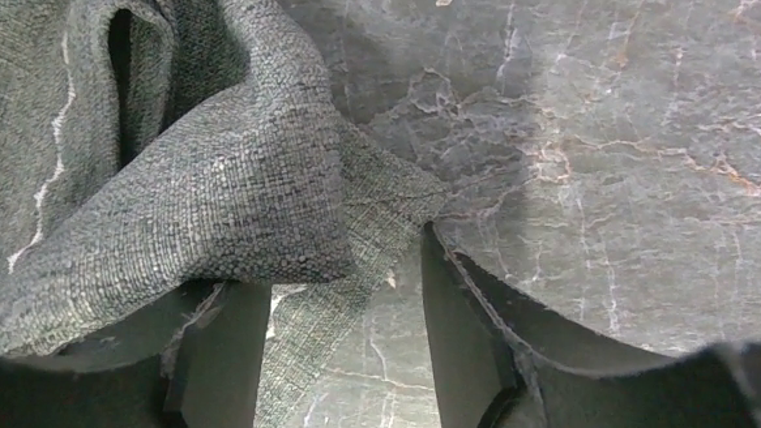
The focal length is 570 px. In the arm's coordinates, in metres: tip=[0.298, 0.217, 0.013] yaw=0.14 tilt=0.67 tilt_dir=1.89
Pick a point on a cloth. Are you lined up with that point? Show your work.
Cloth: at (99, 148)
Spot straight below the gripper: (346, 240)
Gap right in the image ≈ -0.062 m
Gap up in the image ≈ 0.025 m
Image right, in the arm's axes = (cos(yaw), sin(yaw)) = (cos(0.14), sin(0.14)) = (0.990, 0.140)
Image up, in the arm's axes = (-sin(yaw), cos(yaw)) = (-0.140, 0.990)
Move = gap right × image right + gap up × image up = -0.062 × (0.990, 0.140) + 0.025 × (-0.140, 0.990) = (-0.065, 0.016) m
New position = tip + move = (0.298, 0.217) + (-0.065, 0.016) = (0.233, 0.233) m
Distance to move = √((-0.065)² + 0.016²) = 0.067 m
Lined up (within 0.02 m)? 0.067 ≥ 0.02, so no
